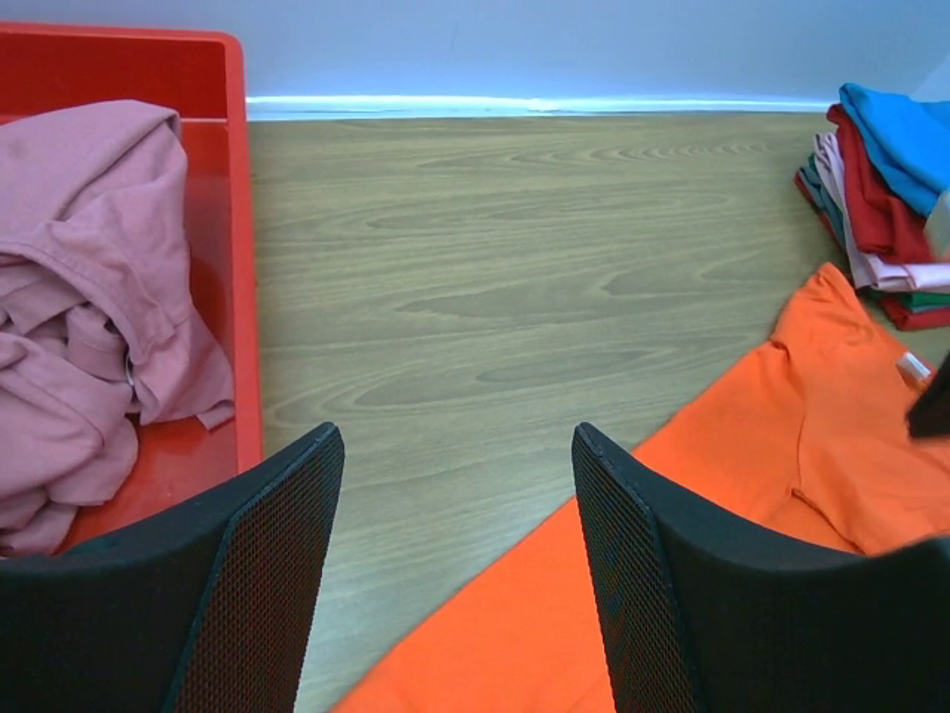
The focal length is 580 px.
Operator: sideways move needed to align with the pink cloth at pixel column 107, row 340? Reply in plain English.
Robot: The lateral move that lines the hand up with the pink cloth at pixel column 107, row 340 is 8.1 in left.
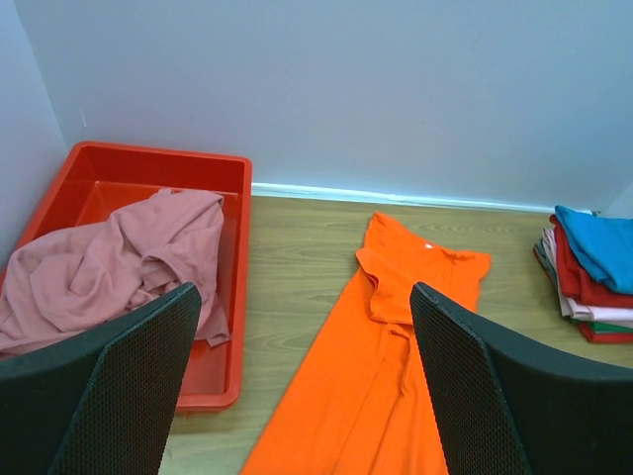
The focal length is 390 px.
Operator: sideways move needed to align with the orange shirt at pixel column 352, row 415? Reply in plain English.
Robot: The lateral move that lines the hand up with the orange shirt at pixel column 352, row 415 is 2.0 in right.
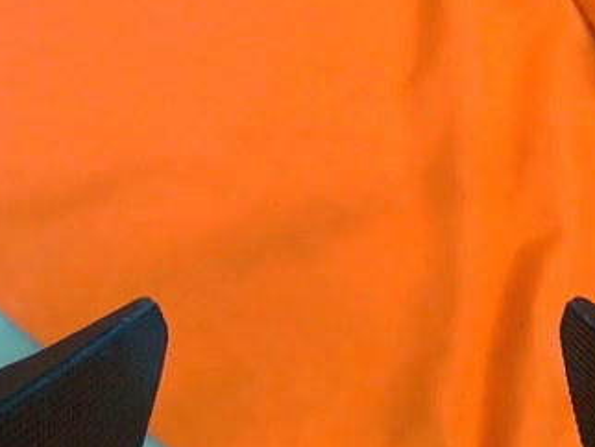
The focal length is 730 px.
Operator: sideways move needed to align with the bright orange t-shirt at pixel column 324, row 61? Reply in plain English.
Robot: The lateral move that lines the hand up with the bright orange t-shirt at pixel column 324, row 61 is 0.8 in left.
